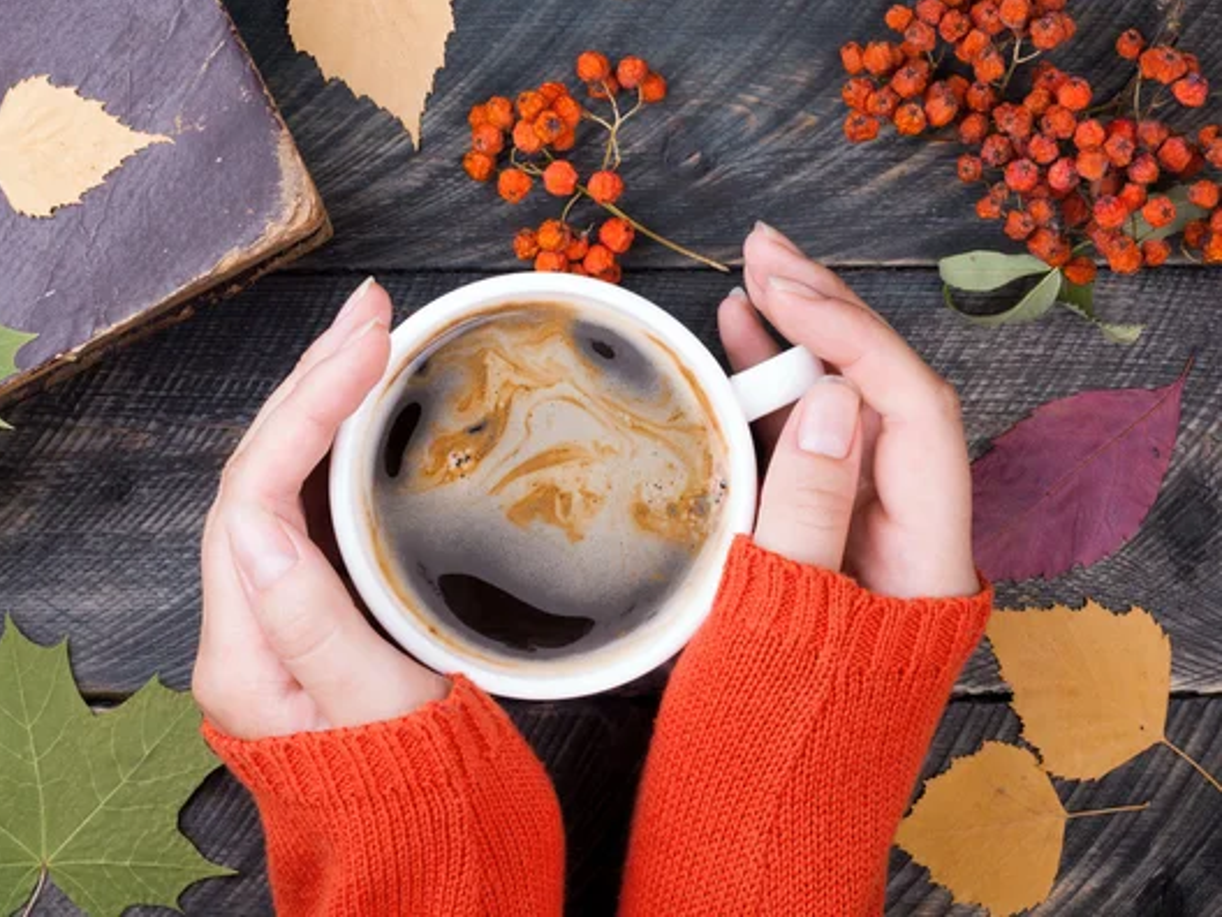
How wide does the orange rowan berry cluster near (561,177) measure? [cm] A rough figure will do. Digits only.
5
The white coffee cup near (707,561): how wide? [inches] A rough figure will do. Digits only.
4
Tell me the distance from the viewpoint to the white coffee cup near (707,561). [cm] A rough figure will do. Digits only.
50
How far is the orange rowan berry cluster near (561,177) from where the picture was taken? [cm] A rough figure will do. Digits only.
52
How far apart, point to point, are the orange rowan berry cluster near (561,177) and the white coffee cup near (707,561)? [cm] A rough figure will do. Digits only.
11
